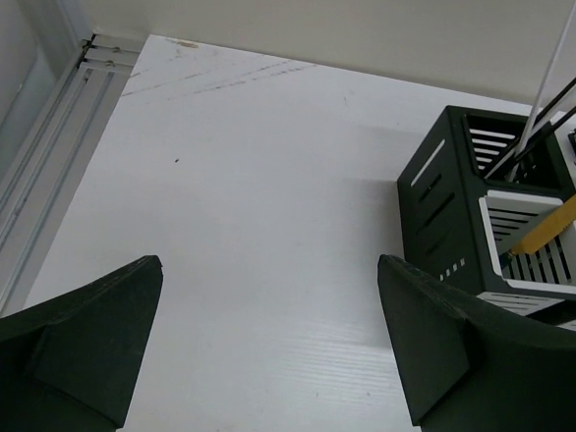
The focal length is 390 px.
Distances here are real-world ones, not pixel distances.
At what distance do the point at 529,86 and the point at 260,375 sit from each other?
1.828 feet

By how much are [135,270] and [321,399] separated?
278 millimetres

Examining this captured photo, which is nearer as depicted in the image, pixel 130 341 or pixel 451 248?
pixel 130 341

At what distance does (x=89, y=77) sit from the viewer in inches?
20.54

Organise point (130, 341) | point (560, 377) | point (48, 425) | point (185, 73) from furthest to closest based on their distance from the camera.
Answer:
point (185, 73) → point (130, 341) → point (48, 425) → point (560, 377)

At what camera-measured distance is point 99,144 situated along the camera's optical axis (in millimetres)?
449

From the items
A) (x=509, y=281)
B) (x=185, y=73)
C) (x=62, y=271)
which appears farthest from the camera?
(x=185, y=73)

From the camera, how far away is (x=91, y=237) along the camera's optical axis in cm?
39.1

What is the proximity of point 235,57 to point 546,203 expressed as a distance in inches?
16.98

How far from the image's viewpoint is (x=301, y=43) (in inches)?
21.52

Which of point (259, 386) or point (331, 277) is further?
point (331, 277)

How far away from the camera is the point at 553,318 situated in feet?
1.110

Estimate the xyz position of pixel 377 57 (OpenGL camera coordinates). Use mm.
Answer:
(129, 227, -554)

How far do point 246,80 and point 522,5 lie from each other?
0.356 meters

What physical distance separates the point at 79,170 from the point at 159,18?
248 mm

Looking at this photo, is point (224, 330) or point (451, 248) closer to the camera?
point (451, 248)

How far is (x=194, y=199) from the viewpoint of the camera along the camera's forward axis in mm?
429

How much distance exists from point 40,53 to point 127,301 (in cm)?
64.1

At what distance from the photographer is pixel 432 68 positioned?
561mm

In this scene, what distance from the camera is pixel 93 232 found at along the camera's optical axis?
15.51 inches

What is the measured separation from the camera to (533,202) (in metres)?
0.323

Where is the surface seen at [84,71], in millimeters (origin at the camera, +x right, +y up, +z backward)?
(-282, 200, -525)

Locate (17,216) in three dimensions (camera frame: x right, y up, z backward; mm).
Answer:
(-296, -1, -411)
